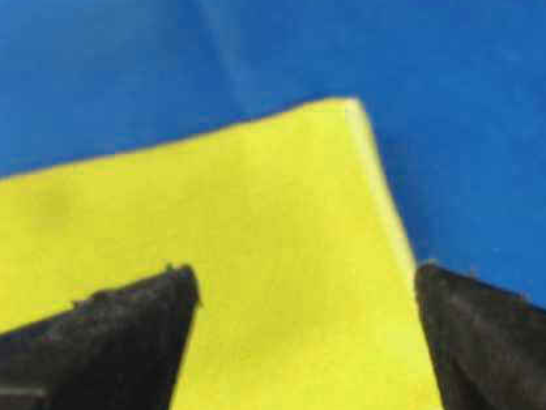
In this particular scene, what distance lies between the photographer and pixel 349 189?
1.171 feet

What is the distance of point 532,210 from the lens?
1.202 feet

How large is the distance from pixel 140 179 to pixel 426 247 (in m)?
0.122

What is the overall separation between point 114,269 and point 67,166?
0.051 m

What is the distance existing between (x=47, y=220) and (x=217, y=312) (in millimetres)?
77

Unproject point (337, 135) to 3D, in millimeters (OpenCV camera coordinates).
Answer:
(28, -30, 368)

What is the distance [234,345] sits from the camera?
32.6 centimetres

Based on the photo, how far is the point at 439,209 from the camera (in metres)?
0.363

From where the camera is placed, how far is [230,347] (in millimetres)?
326

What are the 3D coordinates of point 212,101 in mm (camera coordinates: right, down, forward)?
(-27, -45, 377)

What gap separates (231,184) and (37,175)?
7.9 cm

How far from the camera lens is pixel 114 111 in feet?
1.216

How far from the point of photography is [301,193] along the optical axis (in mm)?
355

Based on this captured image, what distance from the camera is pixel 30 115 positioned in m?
0.367

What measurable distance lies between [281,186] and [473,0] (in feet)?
0.473

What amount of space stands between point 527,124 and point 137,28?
182 millimetres

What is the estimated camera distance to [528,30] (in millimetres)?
411

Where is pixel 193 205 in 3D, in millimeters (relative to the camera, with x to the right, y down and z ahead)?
(-32, 0, 350)
